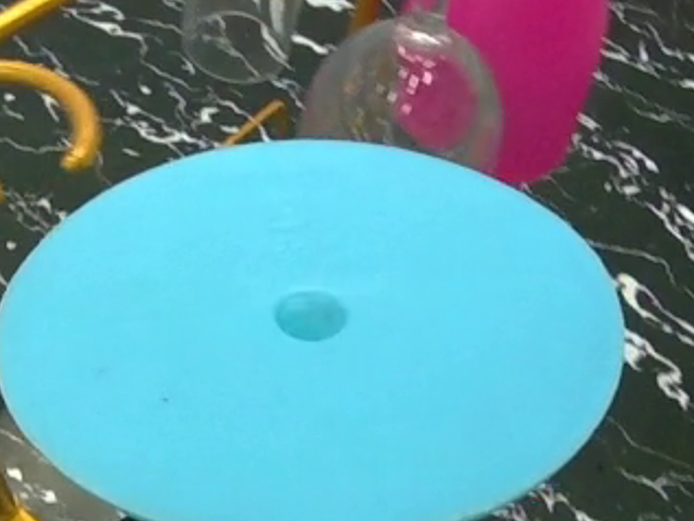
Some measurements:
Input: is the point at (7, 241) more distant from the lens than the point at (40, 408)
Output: yep
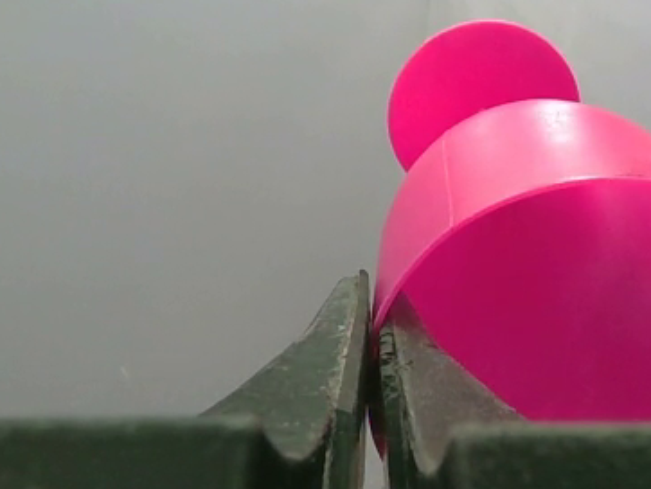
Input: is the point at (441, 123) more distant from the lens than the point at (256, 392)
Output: yep
